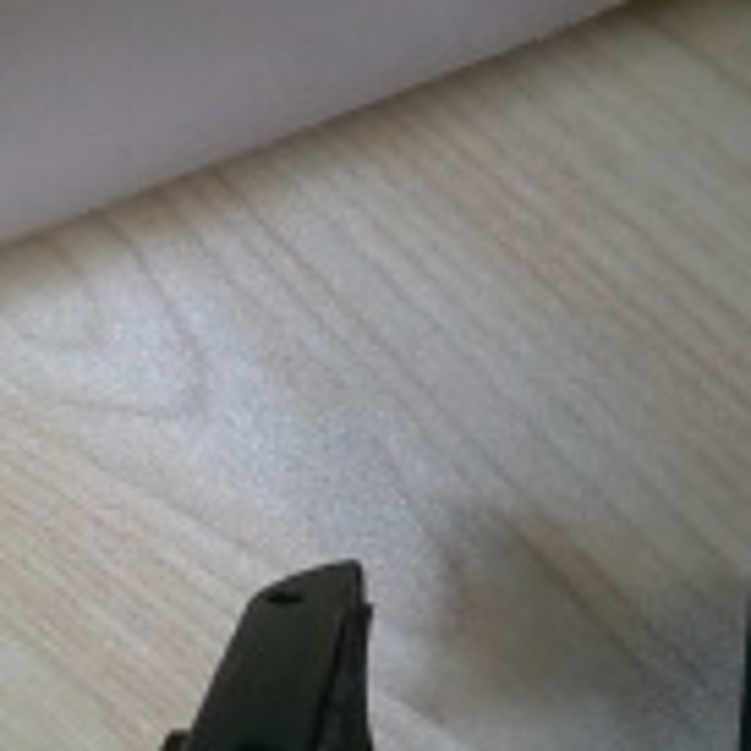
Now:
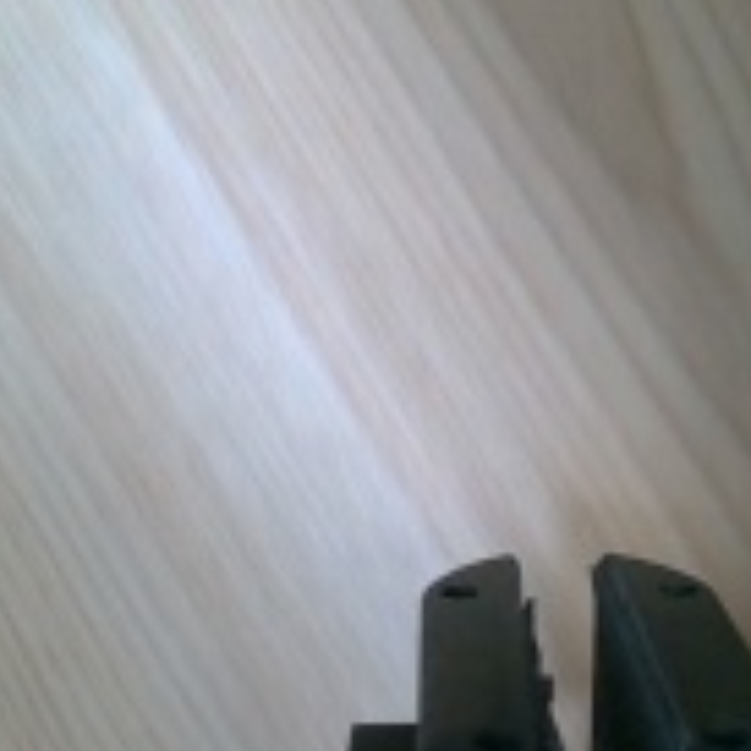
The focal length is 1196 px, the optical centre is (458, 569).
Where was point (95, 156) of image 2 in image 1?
out of view
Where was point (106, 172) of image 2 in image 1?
out of view
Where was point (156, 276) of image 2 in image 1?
out of view
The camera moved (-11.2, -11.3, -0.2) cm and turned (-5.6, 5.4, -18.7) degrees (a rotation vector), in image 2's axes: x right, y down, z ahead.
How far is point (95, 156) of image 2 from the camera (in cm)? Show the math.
In image 1: out of view, so can't triangulate
Depth by eye ≈ 12.8 cm
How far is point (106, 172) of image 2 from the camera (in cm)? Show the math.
In image 1: out of view, so can't triangulate
Depth by eye ≈ 12.8 cm
